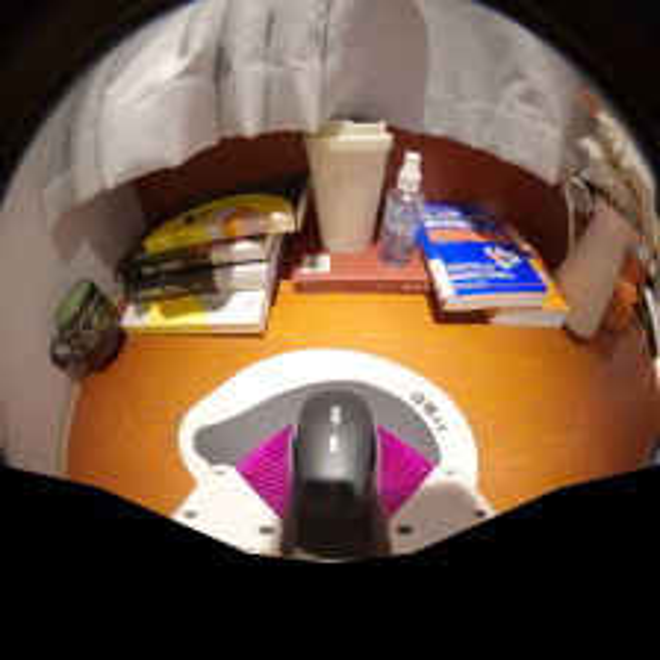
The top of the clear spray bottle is 149 millimetres above the table.
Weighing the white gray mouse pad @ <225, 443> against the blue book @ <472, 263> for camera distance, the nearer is the white gray mouse pad.
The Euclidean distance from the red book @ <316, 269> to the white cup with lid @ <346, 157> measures 135 millimetres.
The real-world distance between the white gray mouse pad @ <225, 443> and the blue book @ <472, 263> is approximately 319 millimetres.
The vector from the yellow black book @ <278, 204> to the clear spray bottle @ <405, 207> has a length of 138 millimetres.
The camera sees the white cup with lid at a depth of 203 millimetres.
